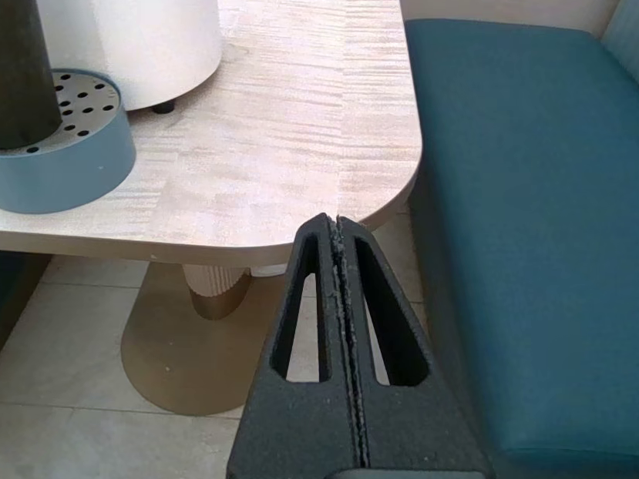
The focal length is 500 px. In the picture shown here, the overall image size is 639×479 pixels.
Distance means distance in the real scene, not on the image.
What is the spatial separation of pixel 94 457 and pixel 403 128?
2.717 feet

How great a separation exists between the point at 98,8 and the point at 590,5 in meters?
1.25

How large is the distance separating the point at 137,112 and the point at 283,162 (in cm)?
16.0

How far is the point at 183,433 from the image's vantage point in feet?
2.96

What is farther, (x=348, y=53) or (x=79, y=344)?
(x=79, y=344)

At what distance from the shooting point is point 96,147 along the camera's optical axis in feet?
1.07

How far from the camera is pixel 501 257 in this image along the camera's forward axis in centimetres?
64.3

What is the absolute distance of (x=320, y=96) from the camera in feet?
1.41

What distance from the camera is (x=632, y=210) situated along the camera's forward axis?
0.71 m

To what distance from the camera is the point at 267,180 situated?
13.85 inches

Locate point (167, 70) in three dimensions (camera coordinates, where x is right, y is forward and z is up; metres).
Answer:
(-0.127, 0.409, 0.141)

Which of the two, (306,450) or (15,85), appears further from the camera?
(15,85)

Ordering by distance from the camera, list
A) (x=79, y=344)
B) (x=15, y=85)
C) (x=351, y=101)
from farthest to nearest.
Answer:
(x=79, y=344), (x=351, y=101), (x=15, y=85)

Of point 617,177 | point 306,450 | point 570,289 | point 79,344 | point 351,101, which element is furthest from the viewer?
point 79,344

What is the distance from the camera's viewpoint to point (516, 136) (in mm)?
845

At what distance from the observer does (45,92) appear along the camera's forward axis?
0.32 metres

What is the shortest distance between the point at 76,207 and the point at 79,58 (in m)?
0.12

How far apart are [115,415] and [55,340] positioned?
0.802 feet

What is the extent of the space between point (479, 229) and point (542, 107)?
36.6 cm

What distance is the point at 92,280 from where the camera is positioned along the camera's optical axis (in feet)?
3.77

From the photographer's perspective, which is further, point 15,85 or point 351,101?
point 351,101

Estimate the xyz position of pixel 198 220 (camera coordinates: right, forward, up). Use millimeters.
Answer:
(-80, 323, 12)

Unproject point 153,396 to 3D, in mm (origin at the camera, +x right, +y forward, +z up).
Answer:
(-332, 959, -313)
